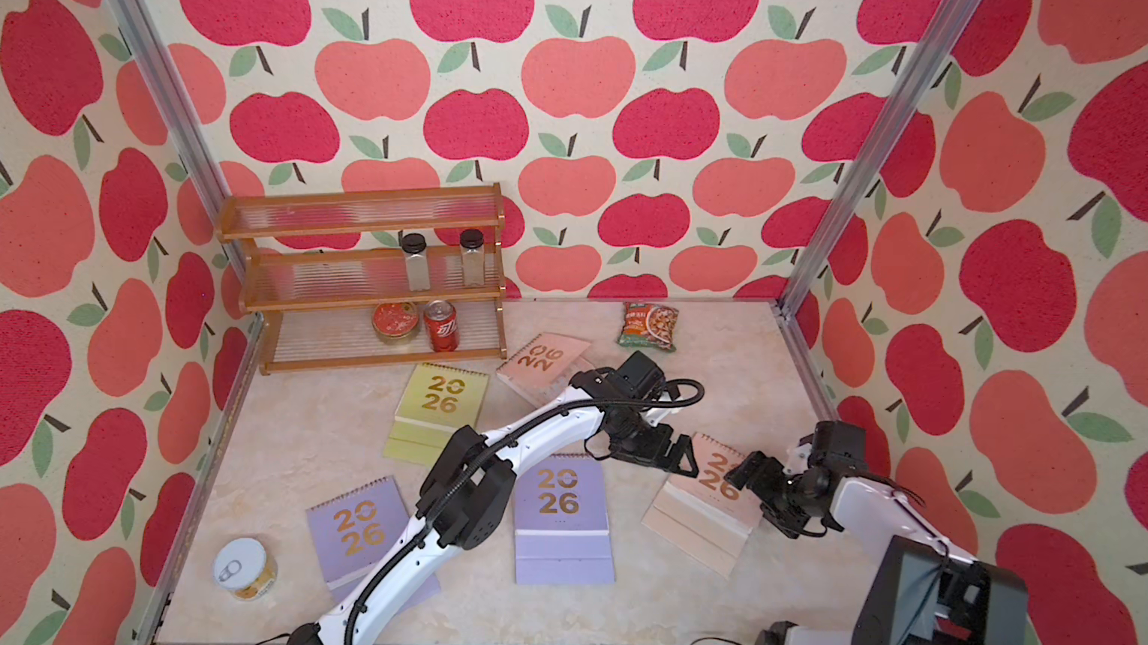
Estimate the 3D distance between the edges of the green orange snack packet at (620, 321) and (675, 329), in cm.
11.4
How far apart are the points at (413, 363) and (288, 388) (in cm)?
25.1
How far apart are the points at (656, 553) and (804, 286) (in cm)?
70.6
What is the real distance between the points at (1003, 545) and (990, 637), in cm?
43.5
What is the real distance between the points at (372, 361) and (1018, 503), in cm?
103.1
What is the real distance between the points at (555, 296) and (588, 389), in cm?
53.2
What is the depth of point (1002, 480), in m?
0.743
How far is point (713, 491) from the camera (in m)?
0.918
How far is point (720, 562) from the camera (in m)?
0.863
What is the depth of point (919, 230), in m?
0.881
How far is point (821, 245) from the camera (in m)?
1.119
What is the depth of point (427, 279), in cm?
101.2
